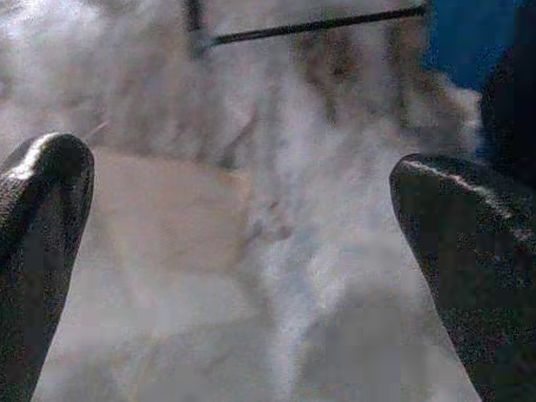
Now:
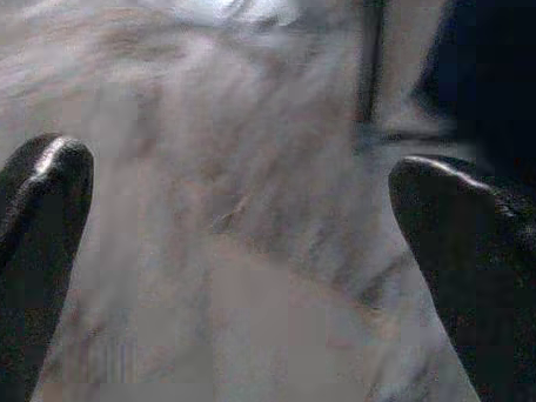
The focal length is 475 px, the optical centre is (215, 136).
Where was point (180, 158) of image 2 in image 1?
[40, 94]
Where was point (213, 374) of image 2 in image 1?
[114, 252]
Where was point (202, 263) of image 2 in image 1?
hidden
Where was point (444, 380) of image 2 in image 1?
[290, 201]
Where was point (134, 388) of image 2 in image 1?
hidden
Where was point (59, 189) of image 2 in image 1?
on the gripper
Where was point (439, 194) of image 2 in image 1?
on the gripper
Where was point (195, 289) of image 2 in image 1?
hidden
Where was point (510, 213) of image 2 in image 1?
on the gripper
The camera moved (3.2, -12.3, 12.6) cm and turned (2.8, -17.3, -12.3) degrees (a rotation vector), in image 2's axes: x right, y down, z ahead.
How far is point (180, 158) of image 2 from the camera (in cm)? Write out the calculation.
Same point in image 1: (40, 94)
Lens distortion: small
Without the rotation = (40, 94) rotated by (-2.8, 17.3, 12.3) degrees = (200, 100)
Parallax in y = 100 - 158 = -58 px
Pixels from centre = 100 - 136 = -36 px
Depth = (focal length · move down - pixels from centre · move ahead) / parallax = (475 · (-12.3) - (-36) · 12.6) / (-58) = (-5842.5 - (-453.6)) / (-58) = -5388.9 / (-58) = 92.9 cm
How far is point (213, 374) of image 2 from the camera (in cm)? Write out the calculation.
Same point in image 1: (114, 252)
Lens distortion: small
Without the rotation = (114, 252) rotated by (-2.8, 17.3, 12.3) degrees = (233, 265)
Parallax in y = 265 - 374 = -109 px
Pixels from centre = 265 - 136 = 129 px
Depth = (focal length · move down - pixels from centre · move ahead) / parallax = (475 · (-12.3) - 129 · 12.6) / (-109) = (-5842.5 - 1625.4) / (-109) = -7467.9 / (-109) = 68.5 cm
